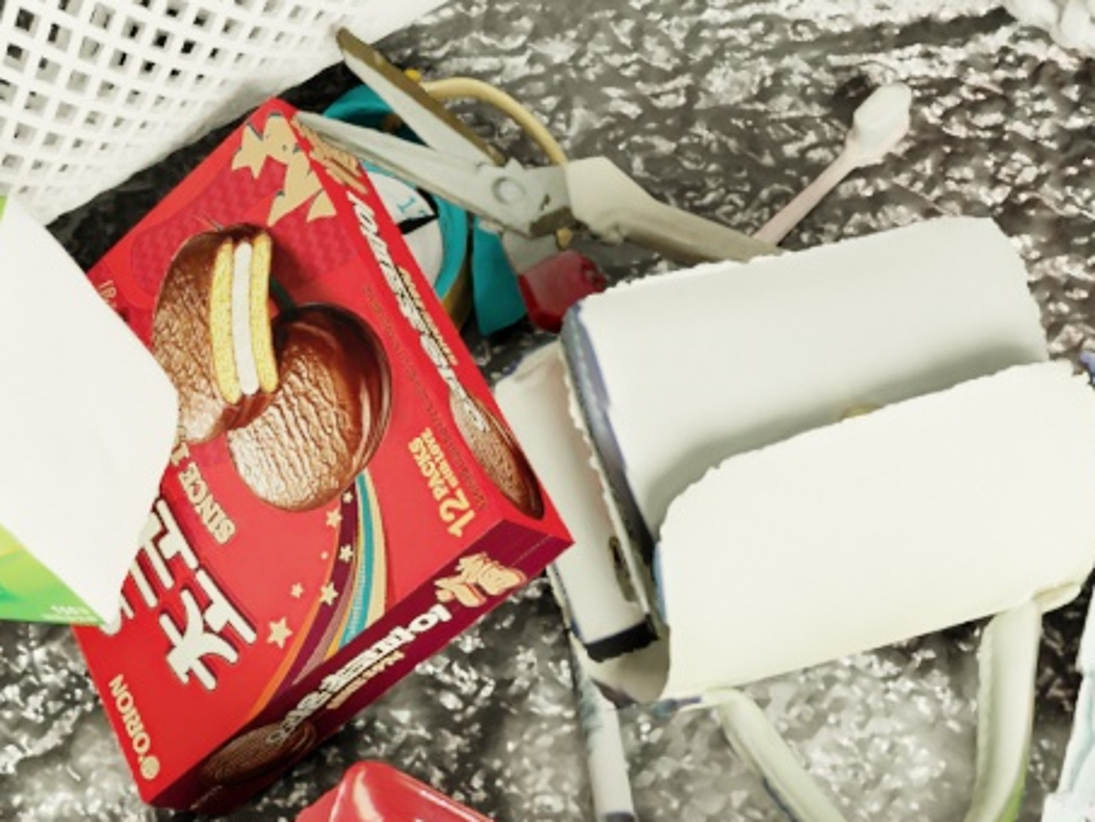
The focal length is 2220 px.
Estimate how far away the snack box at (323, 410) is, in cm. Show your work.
Opposite edges: (119, 237), (374, 700)
True span ≈ 15.0 cm
Span in pixels = sqrt((374 - 119)^2 + (700 - 237)^2) = 529 px
Distance = focal length * true span / span in pixels = 2220 * 15.0 / 529 = 62.9 cm
